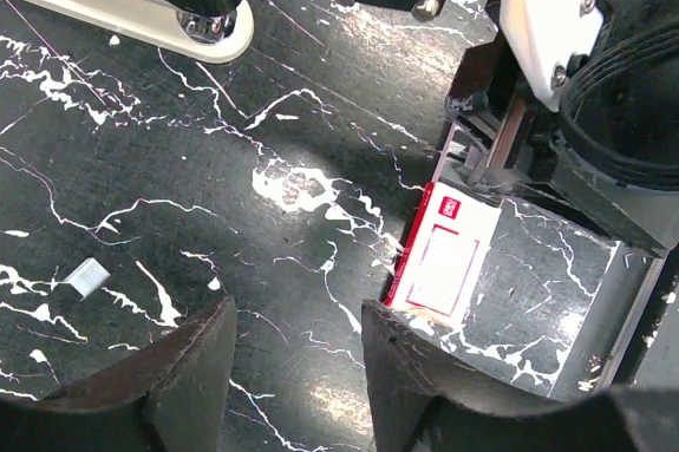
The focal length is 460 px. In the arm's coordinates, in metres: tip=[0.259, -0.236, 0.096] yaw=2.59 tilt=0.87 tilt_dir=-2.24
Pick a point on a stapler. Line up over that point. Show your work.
Stapler: at (189, 10)
Going straight down, the gripper lands at: (276, 288)
Gap right in the picture ≈ -0.039 m
Gap up in the picture ≈ 0.113 m
Picture right, in the arm's axes = (cos(yaw), sin(yaw)) = (cos(2.59), sin(2.59)) = (-0.852, 0.524)
Picture up, in the arm's axes = (-sin(yaw), cos(yaw)) = (-0.524, -0.852)
Move = gap right * picture right + gap up * picture up = -0.039 * (-0.852, 0.524) + 0.113 * (-0.524, -0.852) = (-0.026, -0.117) m
Goal = tip + move = (0.259, -0.236) + (-0.026, -0.117) = (0.233, -0.353) m
Length of the move = sqrt((-0.026)^2 + (-0.117)^2) = 0.120 m
Lined up already (within 0.02 m)? 0.120 >= 0.02, so no
